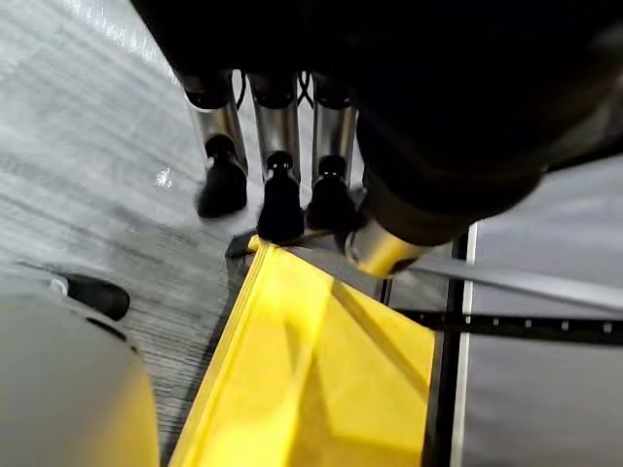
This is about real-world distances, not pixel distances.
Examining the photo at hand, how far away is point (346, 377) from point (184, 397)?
32.9 centimetres

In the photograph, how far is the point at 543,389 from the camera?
0.709 metres

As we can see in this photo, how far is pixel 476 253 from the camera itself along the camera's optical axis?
1.013m

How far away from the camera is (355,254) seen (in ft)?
0.349

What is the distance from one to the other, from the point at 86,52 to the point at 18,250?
0.399m

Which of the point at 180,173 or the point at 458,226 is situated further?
the point at 180,173

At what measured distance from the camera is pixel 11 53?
49.6 cm

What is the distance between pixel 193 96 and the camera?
0.333ft

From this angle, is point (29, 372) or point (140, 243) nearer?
point (29, 372)

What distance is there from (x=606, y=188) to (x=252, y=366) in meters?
1.045

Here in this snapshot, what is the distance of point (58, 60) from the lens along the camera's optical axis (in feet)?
1.770

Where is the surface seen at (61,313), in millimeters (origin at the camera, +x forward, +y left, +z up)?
(197, 172, -49)

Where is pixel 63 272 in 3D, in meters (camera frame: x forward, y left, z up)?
(0.485, 0.420, -0.052)

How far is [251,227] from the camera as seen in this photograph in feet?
2.305

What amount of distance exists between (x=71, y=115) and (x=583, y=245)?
1212 millimetres

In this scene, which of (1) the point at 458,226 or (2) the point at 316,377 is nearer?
(1) the point at 458,226

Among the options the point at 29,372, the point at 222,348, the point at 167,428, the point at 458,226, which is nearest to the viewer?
the point at 458,226

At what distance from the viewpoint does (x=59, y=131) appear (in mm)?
520

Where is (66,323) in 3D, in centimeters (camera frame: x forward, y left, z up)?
(19.6, 16.8, -5.5)

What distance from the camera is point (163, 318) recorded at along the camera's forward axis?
557 millimetres

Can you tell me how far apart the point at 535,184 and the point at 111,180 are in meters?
0.662

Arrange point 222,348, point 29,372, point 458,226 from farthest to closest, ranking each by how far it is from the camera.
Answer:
point 222,348
point 29,372
point 458,226

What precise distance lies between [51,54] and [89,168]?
22.4cm
